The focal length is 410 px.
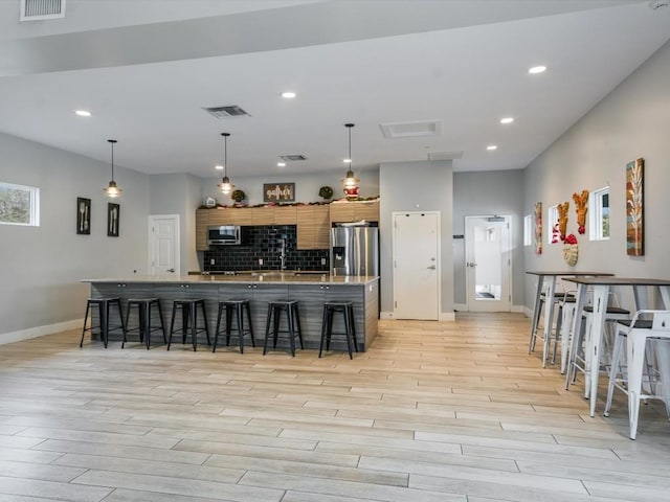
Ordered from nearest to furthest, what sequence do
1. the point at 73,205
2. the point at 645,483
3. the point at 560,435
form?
1. the point at 645,483
2. the point at 560,435
3. the point at 73,205

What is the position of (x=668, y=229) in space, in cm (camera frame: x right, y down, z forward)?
(259, -17, 322)

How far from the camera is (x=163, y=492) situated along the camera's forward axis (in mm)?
2107

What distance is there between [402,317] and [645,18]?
17.8ft

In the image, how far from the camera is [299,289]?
17.2ft

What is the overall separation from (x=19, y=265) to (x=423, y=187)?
6.29 m

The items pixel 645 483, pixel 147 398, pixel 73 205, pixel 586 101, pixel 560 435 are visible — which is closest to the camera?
pixel 645 483

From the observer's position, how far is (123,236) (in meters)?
7.71

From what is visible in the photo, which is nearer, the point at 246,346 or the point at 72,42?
the point at 72,42

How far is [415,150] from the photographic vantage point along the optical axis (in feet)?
21.3

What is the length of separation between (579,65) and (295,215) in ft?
17.7

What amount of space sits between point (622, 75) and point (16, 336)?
7.79m

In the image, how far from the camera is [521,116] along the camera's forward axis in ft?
16.1

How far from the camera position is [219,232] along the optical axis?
838 cm

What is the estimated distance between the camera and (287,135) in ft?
18.6

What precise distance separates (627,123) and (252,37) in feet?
11.6

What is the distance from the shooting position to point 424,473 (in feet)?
7.45

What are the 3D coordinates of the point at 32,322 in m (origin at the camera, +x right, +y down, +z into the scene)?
(-4.36, 1.03, 5.98)

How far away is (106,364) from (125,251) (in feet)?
12.2

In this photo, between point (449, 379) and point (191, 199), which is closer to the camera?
point (449, 379)

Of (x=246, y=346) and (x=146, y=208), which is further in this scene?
(x=146, y=208)

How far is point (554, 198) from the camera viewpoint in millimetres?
6113

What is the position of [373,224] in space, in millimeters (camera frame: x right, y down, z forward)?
(700, -489, 7602)
